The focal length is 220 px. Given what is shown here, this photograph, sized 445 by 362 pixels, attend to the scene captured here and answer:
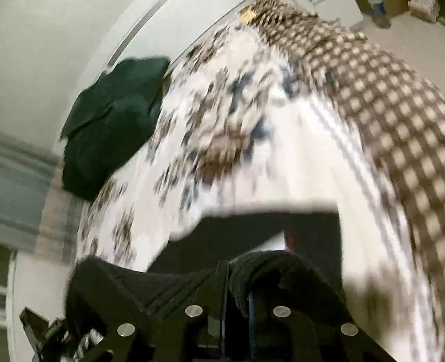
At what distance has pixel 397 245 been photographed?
0.608ft

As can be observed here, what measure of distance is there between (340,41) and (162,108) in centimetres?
67.6

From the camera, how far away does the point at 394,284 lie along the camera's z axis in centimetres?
17.0

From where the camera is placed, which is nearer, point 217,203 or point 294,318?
point 294,318

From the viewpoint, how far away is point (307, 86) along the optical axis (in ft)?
1.211

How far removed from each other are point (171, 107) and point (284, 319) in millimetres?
795

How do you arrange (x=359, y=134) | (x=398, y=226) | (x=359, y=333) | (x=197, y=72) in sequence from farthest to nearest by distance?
(x=197, y=72), (x=359, y=134), (x=398, y=226), (x=359, y=333)

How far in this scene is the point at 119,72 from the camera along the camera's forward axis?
2.845 feet

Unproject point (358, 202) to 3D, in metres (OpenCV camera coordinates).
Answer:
(0.171, 0.022, 0.241)

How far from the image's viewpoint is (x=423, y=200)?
17.8 centimetres

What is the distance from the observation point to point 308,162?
31.6 cm

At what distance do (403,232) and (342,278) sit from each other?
0.093 metres

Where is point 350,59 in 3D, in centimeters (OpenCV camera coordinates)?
(23.5, -24.3, 32.1)

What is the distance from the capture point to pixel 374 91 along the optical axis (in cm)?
27.1

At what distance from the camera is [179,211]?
496mm

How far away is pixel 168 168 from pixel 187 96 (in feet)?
0.901

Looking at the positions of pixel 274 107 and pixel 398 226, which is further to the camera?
pixel 274 107
